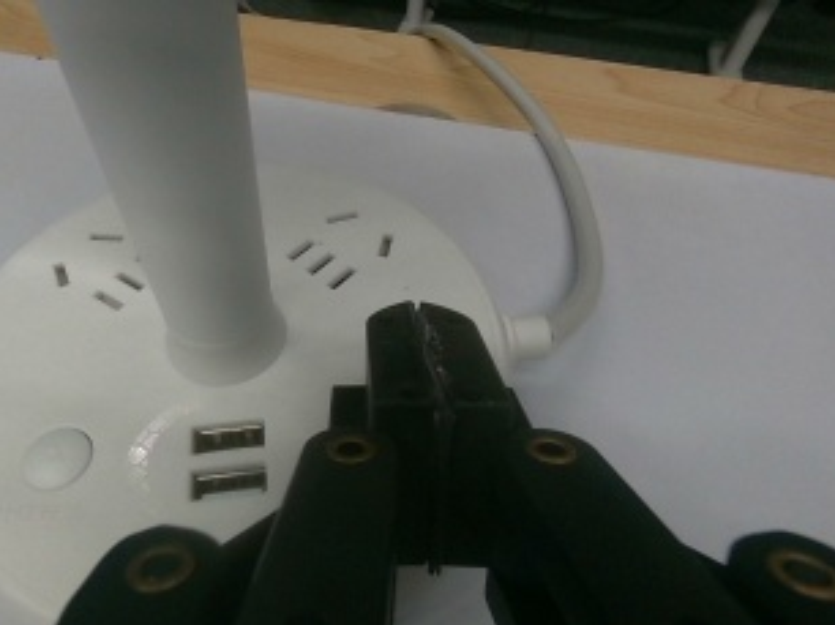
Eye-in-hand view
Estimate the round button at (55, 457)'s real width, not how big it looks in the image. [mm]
12 mm.
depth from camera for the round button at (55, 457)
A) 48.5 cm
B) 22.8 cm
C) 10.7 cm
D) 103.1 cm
C
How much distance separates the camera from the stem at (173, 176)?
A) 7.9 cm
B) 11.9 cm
A
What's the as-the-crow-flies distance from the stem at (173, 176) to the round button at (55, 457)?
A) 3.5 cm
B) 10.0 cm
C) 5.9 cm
C
